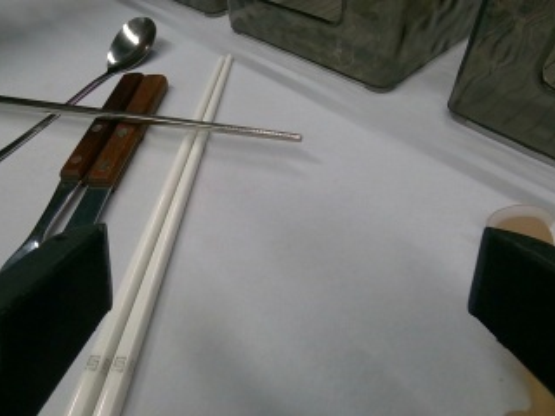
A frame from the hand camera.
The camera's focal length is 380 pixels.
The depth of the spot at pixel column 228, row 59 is 26.5 cm.
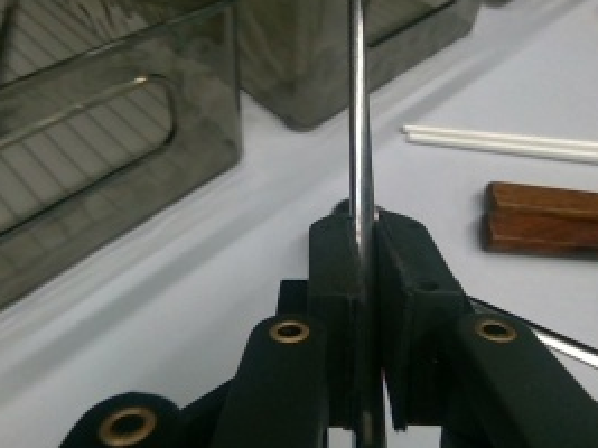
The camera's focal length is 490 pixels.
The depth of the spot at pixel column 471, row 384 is 6.4 cm.
